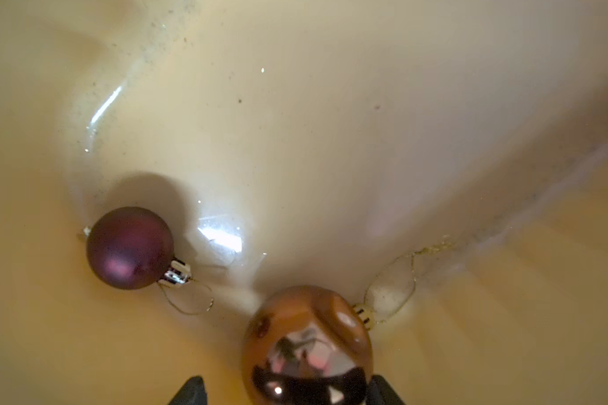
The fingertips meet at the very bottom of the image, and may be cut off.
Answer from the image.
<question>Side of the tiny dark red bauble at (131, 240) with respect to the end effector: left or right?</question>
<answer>Confirmed: left.</answer>
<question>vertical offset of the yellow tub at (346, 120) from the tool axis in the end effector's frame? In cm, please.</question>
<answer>The gripper's vertical error to the yellow tub at (346, 120), expressed in its own frame, is 7.3 cm up.</answer>
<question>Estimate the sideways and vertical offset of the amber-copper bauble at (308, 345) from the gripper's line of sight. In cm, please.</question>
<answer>Shift 0.6 cm to the right and 1.8 cm up.</answer>
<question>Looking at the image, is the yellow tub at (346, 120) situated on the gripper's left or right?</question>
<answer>Right for the yellow tub at (346, 120).</answer>
